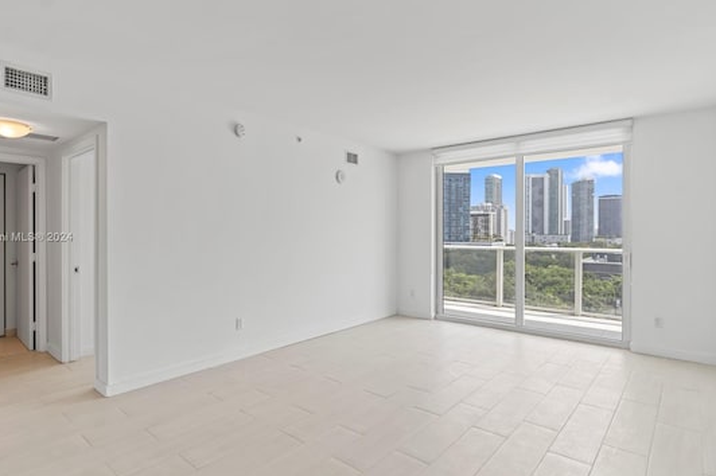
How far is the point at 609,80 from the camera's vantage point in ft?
11.6

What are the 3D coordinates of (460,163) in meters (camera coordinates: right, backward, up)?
(1.46, -6.20, 1.07)

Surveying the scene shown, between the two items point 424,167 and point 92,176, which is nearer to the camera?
point 92,176

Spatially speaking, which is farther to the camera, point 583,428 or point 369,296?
point 369,296

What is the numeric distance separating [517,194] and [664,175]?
5.06 ft

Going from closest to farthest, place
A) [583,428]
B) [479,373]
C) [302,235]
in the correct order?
[583,428] → [479,373] → [302,235]

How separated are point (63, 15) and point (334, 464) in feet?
9.79

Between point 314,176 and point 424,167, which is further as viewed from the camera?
point 424,167

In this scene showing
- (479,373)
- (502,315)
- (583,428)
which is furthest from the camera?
(502,315)

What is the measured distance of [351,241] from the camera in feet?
19.0

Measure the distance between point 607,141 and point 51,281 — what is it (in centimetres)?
629

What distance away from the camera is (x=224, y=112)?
4066 mm

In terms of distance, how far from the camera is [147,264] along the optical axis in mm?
3498

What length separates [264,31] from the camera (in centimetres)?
258

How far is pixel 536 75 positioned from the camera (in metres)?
3.41

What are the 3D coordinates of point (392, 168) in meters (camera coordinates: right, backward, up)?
(0.51, -6.57, 1.07)

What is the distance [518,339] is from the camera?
520 cm

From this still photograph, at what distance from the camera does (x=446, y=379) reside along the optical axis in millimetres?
3755

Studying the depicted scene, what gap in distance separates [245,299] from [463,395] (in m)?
2.28

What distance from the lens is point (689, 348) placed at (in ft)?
14.6

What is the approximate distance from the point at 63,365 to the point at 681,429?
5.10 meters

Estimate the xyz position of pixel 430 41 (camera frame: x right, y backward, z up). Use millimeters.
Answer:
(453, -2749, 1263)

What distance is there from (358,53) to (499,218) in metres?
3.70
